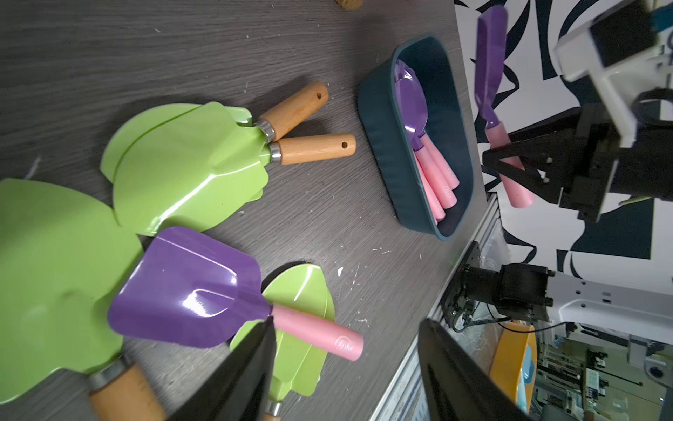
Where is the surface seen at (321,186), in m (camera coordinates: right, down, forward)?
(-0.023, -0.017, 0.256)

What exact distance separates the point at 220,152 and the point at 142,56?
0.073m

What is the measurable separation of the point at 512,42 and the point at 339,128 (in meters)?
0.514

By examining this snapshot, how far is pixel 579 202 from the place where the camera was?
0.662 ft

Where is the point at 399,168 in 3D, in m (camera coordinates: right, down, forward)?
(0.068, -0.037, 0.281)

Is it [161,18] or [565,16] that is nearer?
[161,18]

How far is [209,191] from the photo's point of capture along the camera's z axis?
17.1cm

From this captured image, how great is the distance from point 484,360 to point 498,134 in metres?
0.593

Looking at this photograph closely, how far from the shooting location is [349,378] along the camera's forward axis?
0.929 ft

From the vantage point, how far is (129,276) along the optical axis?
5.81 inches

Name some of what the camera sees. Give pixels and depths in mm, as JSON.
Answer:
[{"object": "dark blue storage box", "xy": [378, 146], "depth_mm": 287}, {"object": "pink handle", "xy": [317, 331], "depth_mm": 213}]

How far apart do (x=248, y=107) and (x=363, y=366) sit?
0.308 meters

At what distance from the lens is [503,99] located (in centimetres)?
56.9

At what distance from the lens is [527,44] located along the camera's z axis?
505 millimetres

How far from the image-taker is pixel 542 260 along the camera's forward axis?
0.675 metres

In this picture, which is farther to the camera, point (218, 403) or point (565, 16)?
point (565, 16)

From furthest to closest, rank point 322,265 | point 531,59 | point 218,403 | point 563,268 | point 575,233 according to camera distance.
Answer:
point 563,268 > point 575,233 > point 531,59 > point 322,265 > point 218,403

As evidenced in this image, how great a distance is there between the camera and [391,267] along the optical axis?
341 millimetres
